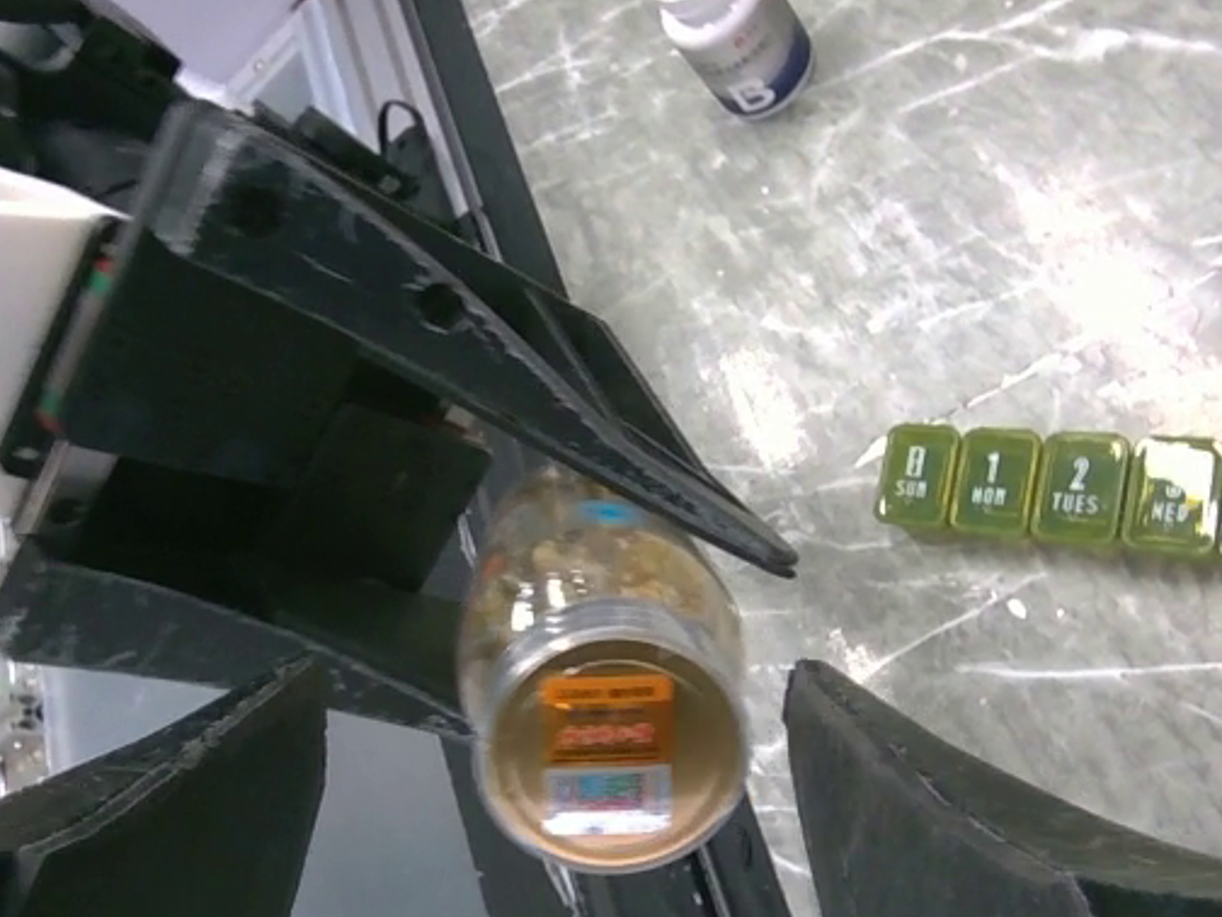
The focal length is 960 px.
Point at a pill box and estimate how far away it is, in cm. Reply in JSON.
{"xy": [1060, 486], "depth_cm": 34.3}
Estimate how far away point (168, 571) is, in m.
0.174
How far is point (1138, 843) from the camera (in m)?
0.079
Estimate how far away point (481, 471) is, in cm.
23.2
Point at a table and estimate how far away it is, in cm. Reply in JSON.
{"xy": [963, 200], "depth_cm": 40.8}
